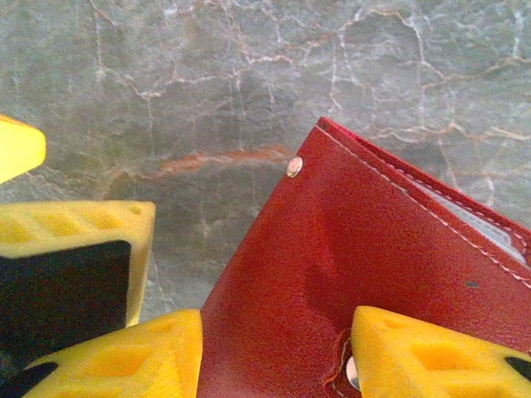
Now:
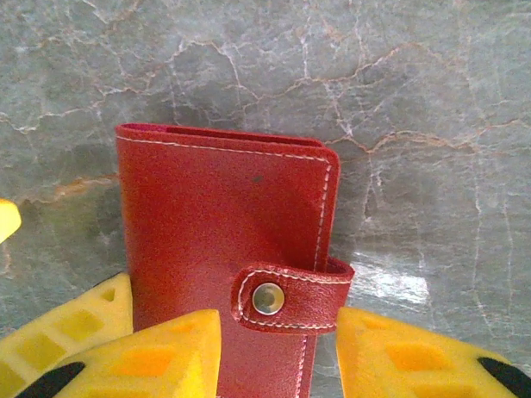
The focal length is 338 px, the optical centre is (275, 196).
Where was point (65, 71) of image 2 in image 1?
[211, 35]
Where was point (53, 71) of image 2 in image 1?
[197, 35]
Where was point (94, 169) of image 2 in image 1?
[215, 144]
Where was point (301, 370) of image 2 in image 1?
out of view
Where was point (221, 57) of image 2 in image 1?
[406, 29]
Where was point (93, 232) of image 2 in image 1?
[193, 218]
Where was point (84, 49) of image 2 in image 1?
[240, 13]
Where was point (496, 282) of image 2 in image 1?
out of view
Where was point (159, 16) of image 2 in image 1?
out of view
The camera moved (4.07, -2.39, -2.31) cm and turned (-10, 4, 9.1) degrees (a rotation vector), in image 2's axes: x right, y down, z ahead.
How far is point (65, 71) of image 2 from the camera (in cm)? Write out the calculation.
In image 1: (211, 35)
Lens distortion: small
Without the rotation = (211, 35) rotated by (10, -4, -9.1) degrees = (145, -32)
Parallax in y = -32 - 71 = -103 px
Pixels from centre = -32 - 196 = -228 px
Depth = (focal length × move down - pixels from centre × move ahead) / parallax = (338 × (-2.39) - (-228) × (-2.31)) / (-103) = (-807.82 - 526.68) / (-103) = -1334.5 / (-103) = 13.0 cm
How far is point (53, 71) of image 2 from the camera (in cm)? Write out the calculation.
In image 1: (197, 35)
Lens distortion: small
Without the rotation = (197, 35) rotated by (10, -4, -9.1) degrees = (129, -30)
Parallax in y = -30 - 71 = -101 px
Pixels from centre = -30 - 196 = -226 px
Depth = (focal length × move down - pixels from centre × move ahead) / parallax = (338 × (-2.39) - (-226) × (-2.31)) / (-101) = (-807.82 - 522.06) / (-101) = -1329.88 / (-101) = 13.2 cm
